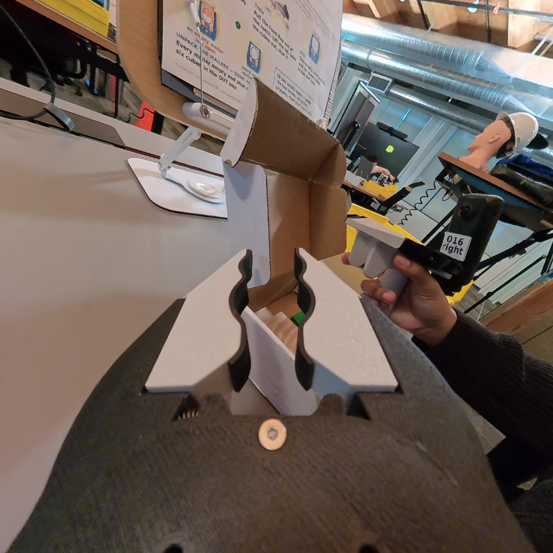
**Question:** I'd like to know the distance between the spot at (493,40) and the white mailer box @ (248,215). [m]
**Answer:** Roughly 6.383 m.

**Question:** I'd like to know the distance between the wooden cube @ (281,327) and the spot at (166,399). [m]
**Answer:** Roughly 0.149 m.

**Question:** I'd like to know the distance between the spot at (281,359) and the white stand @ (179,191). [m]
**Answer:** Roughly 0.347 m.

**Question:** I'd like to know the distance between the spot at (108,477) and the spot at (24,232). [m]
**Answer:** Roughly 0.257 m.

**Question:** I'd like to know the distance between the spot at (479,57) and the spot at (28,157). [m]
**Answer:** Roughly 5.586 m.

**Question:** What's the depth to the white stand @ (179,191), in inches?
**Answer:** The depth is 15.5 in.

